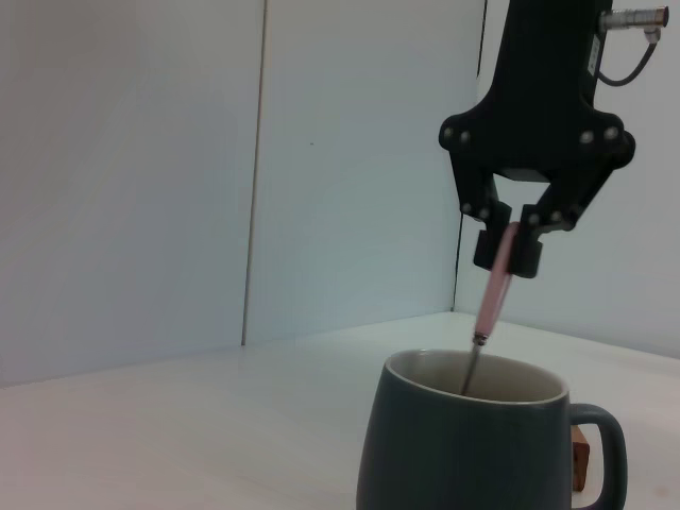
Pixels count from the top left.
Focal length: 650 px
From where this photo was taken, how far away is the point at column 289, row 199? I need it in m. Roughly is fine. The camera is 0.65 m from the point at column 289, row 199.
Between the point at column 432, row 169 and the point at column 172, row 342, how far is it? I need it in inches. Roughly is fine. It's about 16 in.
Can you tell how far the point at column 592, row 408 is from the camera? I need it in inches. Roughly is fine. The camera is 11 in from the point at column 592, row 408.
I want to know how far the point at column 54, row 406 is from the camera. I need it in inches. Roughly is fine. Somewhere near 18 in.
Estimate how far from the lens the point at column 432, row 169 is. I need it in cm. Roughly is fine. It's about 83 cm away.
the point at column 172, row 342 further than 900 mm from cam no
